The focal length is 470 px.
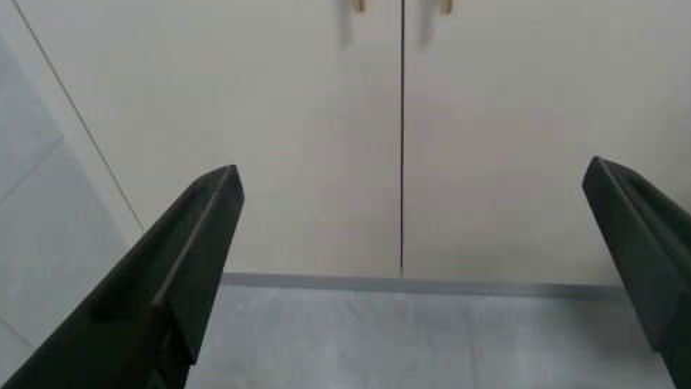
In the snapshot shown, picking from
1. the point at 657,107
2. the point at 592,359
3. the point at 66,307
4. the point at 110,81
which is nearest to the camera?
the point at 657,107

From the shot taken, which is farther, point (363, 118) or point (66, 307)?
point (66, 307)

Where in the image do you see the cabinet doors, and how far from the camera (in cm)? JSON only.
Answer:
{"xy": [401, 108], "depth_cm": 51.4}

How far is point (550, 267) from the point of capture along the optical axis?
26.22 inches

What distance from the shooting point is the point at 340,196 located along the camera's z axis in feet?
2.02

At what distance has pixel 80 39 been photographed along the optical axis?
50.6 centimetres

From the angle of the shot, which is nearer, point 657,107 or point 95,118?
point 657,107

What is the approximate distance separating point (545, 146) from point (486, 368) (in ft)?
1.25

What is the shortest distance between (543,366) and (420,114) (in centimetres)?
46.9

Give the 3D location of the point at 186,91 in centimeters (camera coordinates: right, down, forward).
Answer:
(-17.5, -11.4, 53.3)

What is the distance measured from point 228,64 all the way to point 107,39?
12.5cm

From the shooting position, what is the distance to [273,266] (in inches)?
28.92

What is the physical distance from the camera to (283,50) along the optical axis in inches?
18.94

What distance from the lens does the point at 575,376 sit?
2.270 feet

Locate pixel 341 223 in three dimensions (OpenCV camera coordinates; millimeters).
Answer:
(-4, 41, 652)

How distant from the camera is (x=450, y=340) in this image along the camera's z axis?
75.2 centimetres

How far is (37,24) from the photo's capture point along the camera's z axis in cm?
50.3

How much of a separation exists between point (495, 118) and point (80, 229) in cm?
54.0
